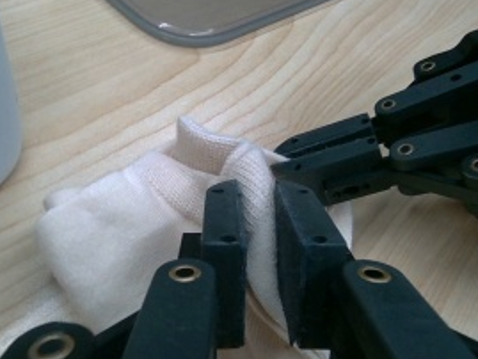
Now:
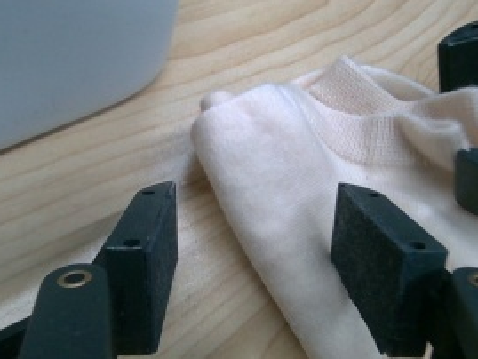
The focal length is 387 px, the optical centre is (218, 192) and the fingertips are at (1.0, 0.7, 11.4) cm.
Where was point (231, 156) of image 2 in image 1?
[74, 256]
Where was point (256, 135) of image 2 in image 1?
[99, 230]
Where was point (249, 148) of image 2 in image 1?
[93, 244]
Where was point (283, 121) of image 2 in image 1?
[126, 211]
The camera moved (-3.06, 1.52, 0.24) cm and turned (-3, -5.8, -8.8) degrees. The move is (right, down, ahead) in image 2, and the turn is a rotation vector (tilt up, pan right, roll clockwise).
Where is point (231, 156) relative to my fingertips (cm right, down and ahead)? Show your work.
Match in image 1: (74, 256)
Lens distortion: small
Without the rotation = (74, 256) rotated by (3, 5.8, 8.8) degrees = (112, 215)
Shift in x = 112 - 231 = -119 px
Pixels from centre = 112 - 218 = -106 px
Depth = (focal length · move right - pixels from centre · move ahead) / shift = (387 · (-3.06) - (-106) · 0.24) / (-119) = (-1184.22 - (-25.44)) / (-119) = -1158.78 / (-119) = 9.7 cm
Right of the camera = (x - centre x) · depth / focal length = (231 - 218) · 9.7 / 387 = 0.3 cm
Down from the camera = (y - centre y) · depth / focal length = (156 - 192) · 9.7 / 387 = -0.9 cm
Offset = (right, down, depth) - fingertips = (0.3, -0.9, 9.7) - (1.0, 0.7, 11.4) = (-0.7, -1.6, -1.7) cm
Is that point where the fingertips would close? no
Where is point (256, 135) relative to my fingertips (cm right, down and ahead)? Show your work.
Match in image 1: (99, 230)
Lens distortion: small
Without the rotation = (99, 230) rotated by (3, 5.8, 8.8) degrees = (138, 194)
Shift in x = 138 - 256 = -118 px
Pixels from centre = 138 - 218 = -80 px
Depth = (focal length · move right - pixels from centre · move ahead) / shift = (387 · (-3.06) - (-80) · 0.24) / (-118) = (-1184.22 - (-19.2)) / (-118) = -1165.02 / (-118) = 9.9 cm
Right of the camera = (x - centre x) · depth / focal length = (256 - 218) · 9.9 / 387 = 1.0 cm
Down from the camera = (y - centre y) · depth / focal length = (135 - 192) · 9.9 / 387 = -1.5 cm
Offset = (right, down, depth) - fingertips = (1.0, -1.5, 9.9) - (1.0, 0.7, 11.4) = (0.0, -2.2, -1.5) cm
Is that point where the fingertips would close? no
